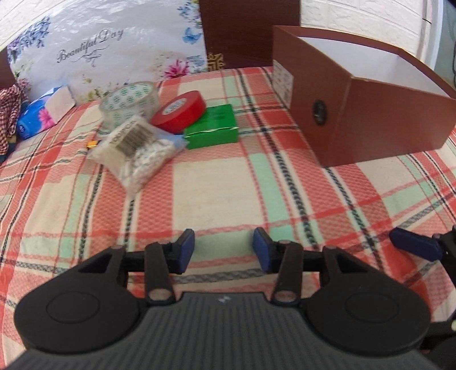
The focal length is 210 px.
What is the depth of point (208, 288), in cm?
13.3
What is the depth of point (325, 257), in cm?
8.1
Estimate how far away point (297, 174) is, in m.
0.195
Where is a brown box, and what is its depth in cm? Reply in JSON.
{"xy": [368, 113], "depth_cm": 14.5}
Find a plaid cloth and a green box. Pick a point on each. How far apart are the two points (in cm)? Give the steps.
Plaid cloth: pixel (217, 182), depth ≈ 19.7 cm
Green box: pixel (212, 129), depth ≈ 22.2 cm
Difference in the image plane ≈ 5.7 cm
Depth difference = 22.2 − 19.7 = 2.5 cm
Distance = √(difference in the image plane² + depth difference²) = √(5.7² + 2.5²) = 6.2 cm
